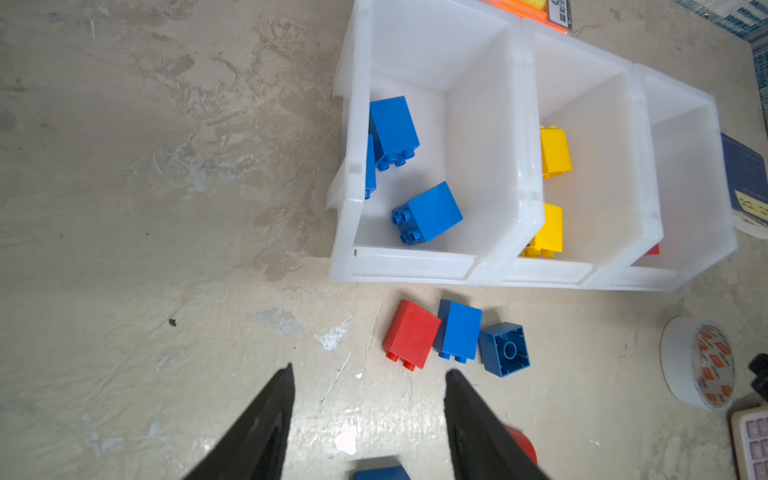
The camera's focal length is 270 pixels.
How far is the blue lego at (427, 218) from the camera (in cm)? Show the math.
Real size: about 3.2 cm
Edge pixels: (416, 197), (437, 236)
Apparent size = sqrt((437 - 416)^2 + (236 - 197)^2) = 44 px
Distance = focal length * real size / apparent size = 270 * 3.2 / 44 = 19.6 cm
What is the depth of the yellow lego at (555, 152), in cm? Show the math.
Real size: about 4.4 cm
Edge pixels: (554, 127), (557, 174)
Apparent size = sqrt((557 - 554)^2 + (174 - 127)^2) = 47 px
Distance = focal length * real size / apparent size = 270 * 4.4 / 47 = 25.3 cm
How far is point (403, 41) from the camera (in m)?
0.203
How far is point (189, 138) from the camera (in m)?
0.192
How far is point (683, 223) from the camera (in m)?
0.273
